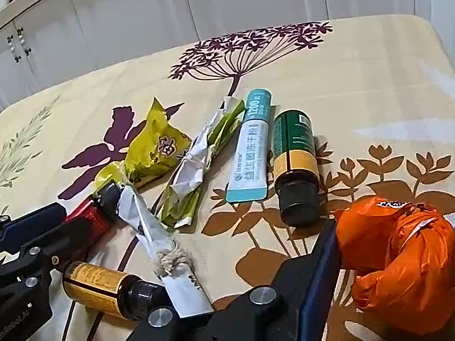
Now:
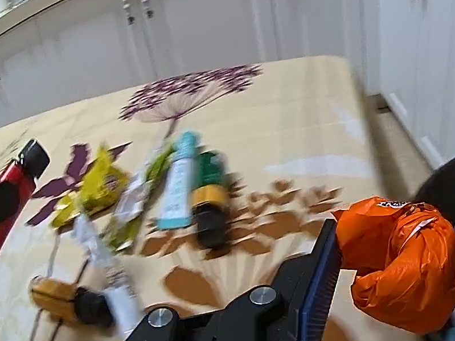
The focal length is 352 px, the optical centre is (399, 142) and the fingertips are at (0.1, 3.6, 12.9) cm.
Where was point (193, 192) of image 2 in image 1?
[272, 158]
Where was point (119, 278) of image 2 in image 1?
[178, 265]
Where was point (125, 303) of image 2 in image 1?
[188, 295]
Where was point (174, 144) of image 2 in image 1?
[242, 102]
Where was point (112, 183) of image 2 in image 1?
[167, 148]
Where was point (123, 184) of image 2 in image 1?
[180, 148]
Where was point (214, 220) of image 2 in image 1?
[307, 191]
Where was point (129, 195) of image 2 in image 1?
[188, 162]
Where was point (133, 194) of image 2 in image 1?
[193, 161]
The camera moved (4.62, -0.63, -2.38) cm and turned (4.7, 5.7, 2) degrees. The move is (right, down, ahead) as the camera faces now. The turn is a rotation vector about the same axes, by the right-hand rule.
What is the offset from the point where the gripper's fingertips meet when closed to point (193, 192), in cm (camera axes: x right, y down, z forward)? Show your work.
Same point in image 1: (272, 158)
Lens distortion: too large to triangulate
Depth ≈ 18.9 cm
Right of the camera ≈ -12.7 cm
Down from the camera ≈ 3.1 cm
From the fingertips = (right, down, depth) - fingertips = (-12.7, 3.1, 18.9) - (0.1, 3.6, 12.9) = (-12.8, -0.5, 6.0) cm
Is that point where the fingertips would close? no
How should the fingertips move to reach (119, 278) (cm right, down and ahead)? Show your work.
Same point in image 1: (178, 265)
Lens distortion: too large to triangulate
Depth ≈ 14.3 cm
Right of the camera ≈ -16.2 cm
Down from the camera ≈ 7.9 cm
From the fingertips = (right, down, depth) - fingertips = (-16.2, 7.9, 14.3) - (0.1, 3.6, 12.9) = (-16.3, 4.3, 1.4) cm
Is that point where the fingertips would close? no
